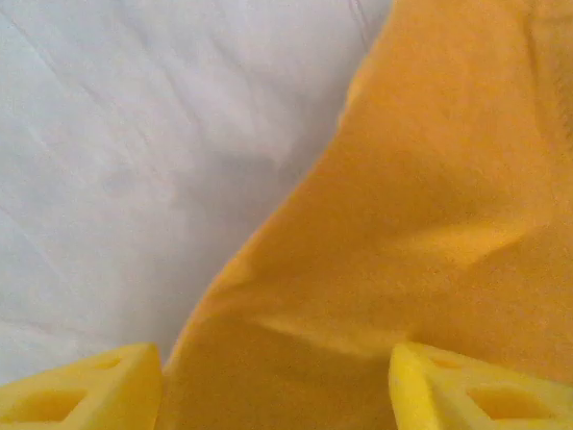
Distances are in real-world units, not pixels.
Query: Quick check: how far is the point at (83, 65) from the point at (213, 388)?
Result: 10.1 centimetres.
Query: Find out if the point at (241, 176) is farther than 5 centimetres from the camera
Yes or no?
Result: Yes.
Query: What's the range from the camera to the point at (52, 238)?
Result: 11.4 centimetres.
